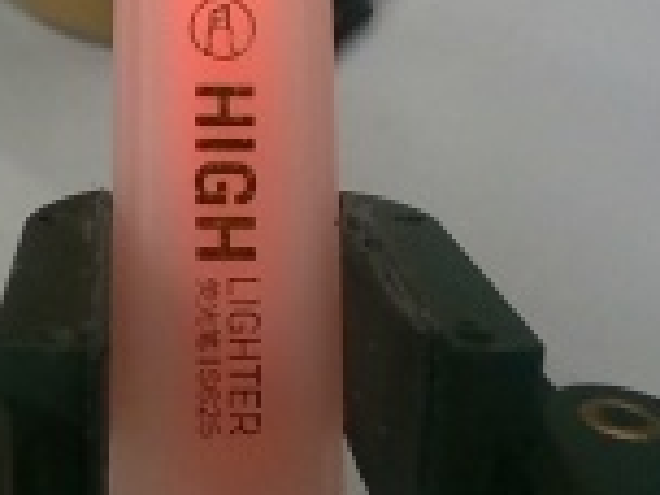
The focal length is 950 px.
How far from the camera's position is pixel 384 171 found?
0.20 meters

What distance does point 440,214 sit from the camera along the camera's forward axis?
193 millimetres

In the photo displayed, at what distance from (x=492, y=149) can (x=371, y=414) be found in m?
0.12

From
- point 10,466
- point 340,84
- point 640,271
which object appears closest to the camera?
point 10,466

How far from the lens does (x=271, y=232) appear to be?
91mm

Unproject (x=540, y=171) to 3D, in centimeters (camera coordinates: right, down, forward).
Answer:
(4.0, -1.5, 19.8)

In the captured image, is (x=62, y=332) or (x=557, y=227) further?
(x=557, y=227)

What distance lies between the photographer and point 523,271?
18.7cm

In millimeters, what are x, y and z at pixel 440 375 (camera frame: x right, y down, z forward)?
(8, 10, 76)

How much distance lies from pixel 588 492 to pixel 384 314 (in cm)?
2.3

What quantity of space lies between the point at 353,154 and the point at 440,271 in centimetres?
11.4

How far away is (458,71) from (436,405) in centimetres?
14.3

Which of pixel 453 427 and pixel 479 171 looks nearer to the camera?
pixel 453 427

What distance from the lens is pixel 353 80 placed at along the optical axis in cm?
20.9

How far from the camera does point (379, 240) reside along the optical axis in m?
0.09

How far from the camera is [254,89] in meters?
0.09

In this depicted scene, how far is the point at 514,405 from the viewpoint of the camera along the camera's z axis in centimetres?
7.7

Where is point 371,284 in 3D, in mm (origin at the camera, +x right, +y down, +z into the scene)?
(3, 3, 87)

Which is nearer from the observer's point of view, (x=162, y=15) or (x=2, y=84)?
(x=162, y=15)

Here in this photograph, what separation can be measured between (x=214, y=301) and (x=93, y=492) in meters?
0.02

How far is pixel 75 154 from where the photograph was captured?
0.663 feet

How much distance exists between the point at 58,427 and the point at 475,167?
0.459 feet

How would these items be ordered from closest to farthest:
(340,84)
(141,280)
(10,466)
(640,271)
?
1. (10,466)
2. (141,280)
3. (640,271)
4. (340,84)
